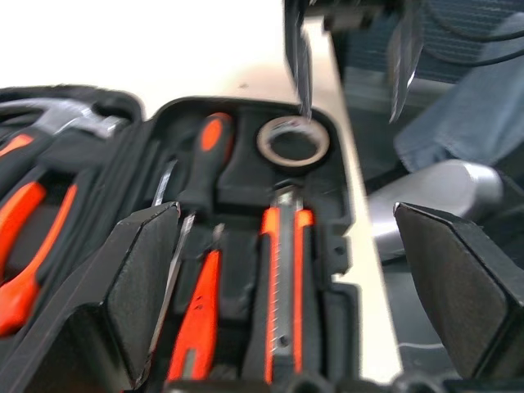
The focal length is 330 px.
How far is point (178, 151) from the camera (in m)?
0.235
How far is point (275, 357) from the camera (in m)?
0.154
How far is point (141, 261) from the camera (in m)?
0.074
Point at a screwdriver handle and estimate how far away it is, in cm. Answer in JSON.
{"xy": [214, 143], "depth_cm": 22.6}
